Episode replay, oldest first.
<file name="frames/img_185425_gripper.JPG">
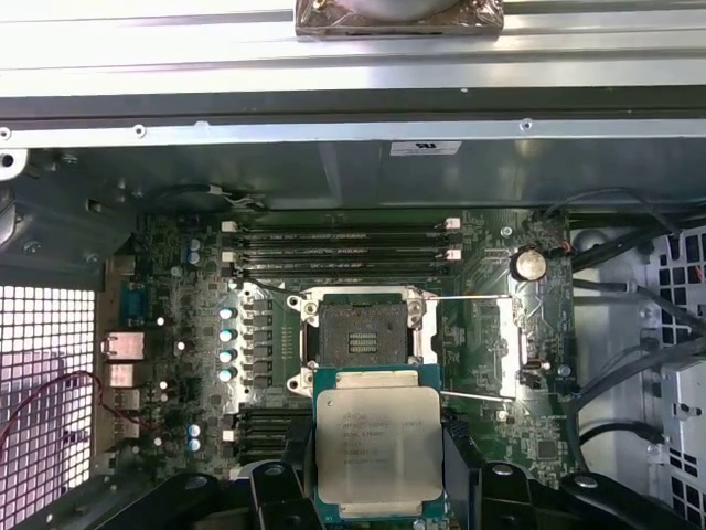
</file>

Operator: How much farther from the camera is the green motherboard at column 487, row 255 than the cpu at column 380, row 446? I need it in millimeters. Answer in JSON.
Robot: {"estimate_mm": 148}
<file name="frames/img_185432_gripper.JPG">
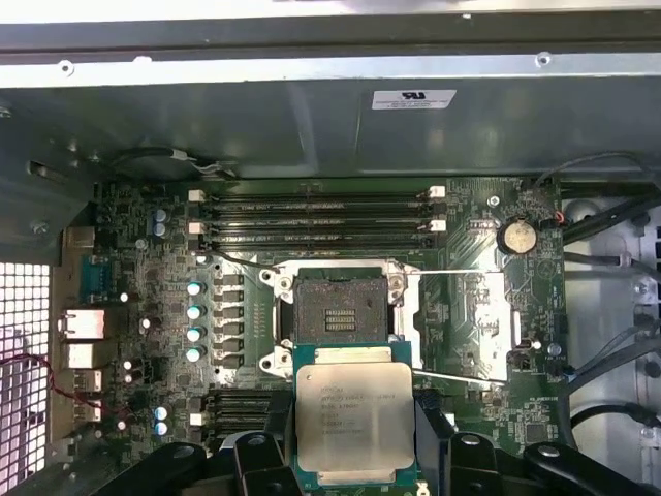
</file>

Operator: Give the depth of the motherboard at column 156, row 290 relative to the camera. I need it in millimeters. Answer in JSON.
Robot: {"estimate_mm": 264}
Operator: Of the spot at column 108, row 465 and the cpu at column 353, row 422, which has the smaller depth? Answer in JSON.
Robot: {"estimate": "cpu at column 353, row 422"}
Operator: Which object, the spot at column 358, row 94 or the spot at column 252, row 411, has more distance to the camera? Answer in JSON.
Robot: {"estimate": "spot at column 252, row 411"}
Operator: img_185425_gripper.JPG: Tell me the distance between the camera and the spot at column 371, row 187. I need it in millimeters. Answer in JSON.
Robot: {"estimate_mm": 254}
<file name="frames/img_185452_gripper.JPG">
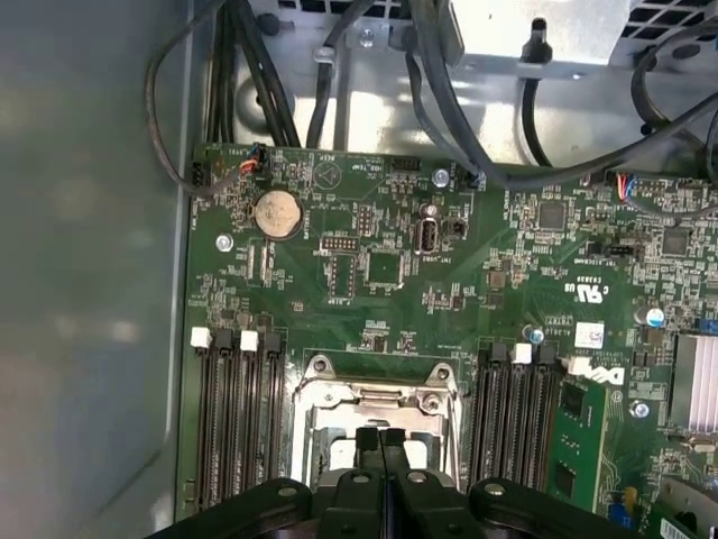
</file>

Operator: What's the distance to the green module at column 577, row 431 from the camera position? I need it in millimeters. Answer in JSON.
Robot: {"estimate_mm": 181}
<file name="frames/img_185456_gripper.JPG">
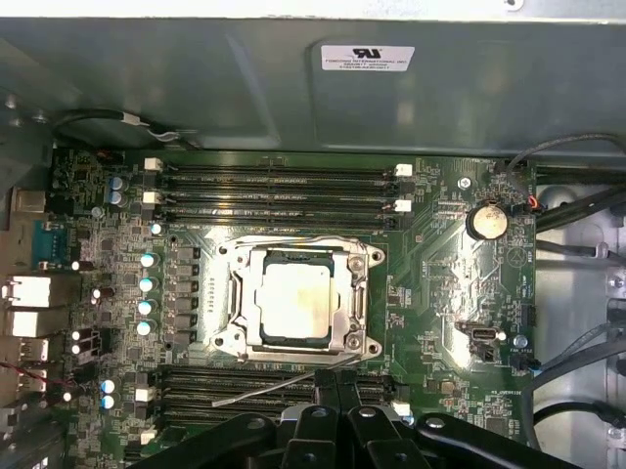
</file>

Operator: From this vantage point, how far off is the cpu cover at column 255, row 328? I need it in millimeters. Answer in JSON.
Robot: {"estimate_mm": 230}
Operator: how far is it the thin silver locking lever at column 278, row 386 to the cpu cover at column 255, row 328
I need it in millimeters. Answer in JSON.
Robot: {"estimate_mm": 38}
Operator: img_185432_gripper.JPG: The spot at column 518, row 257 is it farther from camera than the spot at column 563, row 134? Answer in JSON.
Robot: {"estimate": true}
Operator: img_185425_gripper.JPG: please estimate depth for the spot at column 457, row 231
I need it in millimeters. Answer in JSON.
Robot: {"estimate_mm": 292}
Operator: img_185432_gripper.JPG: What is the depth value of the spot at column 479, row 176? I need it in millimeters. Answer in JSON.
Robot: {"estimate_mm": 265}
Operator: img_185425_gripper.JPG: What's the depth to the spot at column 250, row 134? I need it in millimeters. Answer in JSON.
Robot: {"estimate_mm": 156}
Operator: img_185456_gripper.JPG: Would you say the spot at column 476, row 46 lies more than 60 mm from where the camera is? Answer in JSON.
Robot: {"estimate": true}
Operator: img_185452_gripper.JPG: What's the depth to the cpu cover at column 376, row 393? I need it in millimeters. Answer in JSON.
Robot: {"estimate_mm": 197}
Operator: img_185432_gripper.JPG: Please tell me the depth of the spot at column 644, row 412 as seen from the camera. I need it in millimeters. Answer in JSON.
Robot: {"estimate_mm": 261}
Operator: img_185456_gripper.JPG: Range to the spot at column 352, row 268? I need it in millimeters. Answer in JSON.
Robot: {"estimate_mm": 231}
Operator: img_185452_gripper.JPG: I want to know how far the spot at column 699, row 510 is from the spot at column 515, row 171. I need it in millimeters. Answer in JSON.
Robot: {"estimate_mm": 150}
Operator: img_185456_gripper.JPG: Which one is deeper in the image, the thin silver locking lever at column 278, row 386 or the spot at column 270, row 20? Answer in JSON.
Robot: {"estimate": "thin silver locking lever at column 278, row 386"}
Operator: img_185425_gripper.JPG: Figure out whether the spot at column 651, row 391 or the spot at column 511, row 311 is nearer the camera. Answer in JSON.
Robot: {"estimate": "spot at column 511, row 311"}
